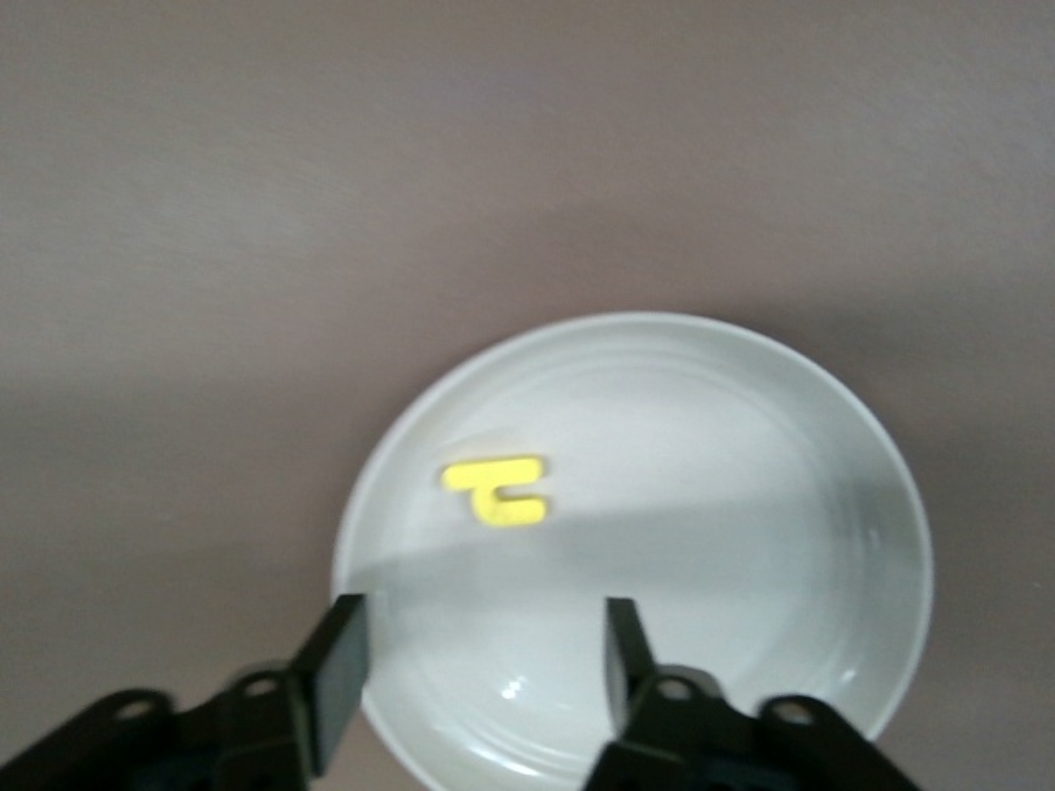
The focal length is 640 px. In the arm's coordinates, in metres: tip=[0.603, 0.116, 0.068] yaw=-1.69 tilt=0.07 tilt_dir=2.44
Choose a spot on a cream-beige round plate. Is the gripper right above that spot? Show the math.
Cream-beige round plate: at (744, 430)
Going straight down, the gripper lands at: (506, 533)
Gap right in the image ≈ 0.082 m
Gap up in the image ≈ 0.038 m
Image right, in the arm's axes = (cos(yaw), sin(yaw)) = (cos(-1.69), sin(-1.69)) = (-0.119, -0.993)
Image up, in the arm's axes = (-sin(yaw), cos(yaw)) = (0.993, -0.119)
Move = gap right × image right + gap up × image up = 0.082 × (-0.119, -0.993) + 0.038 × (0.993, -0.119) = (0.028, -0.086) m
Target = tip + move = (0.603, 0.116) + (0.028, -0.086) = (0.631, 0.030) m
Length of the move = √(0.028² + (-0.086)²) = 0.090 m
Lined up (within 0.02 m)? 0.090 ≥ 0.02, so no
